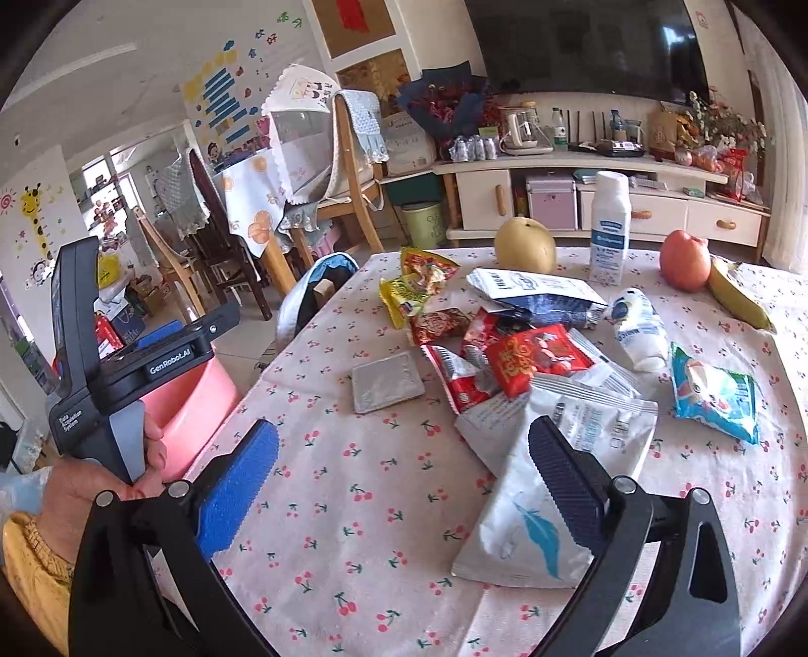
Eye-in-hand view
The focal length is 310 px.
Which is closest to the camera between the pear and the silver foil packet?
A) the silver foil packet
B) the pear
A)
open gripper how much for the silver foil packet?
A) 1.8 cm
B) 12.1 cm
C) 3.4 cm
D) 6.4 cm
D)
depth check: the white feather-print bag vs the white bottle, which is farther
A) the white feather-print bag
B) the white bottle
B)
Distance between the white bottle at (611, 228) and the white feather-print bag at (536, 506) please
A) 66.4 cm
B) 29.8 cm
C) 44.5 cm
B)
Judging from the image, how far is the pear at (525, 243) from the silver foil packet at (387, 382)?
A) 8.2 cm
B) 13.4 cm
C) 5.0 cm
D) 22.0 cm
D)
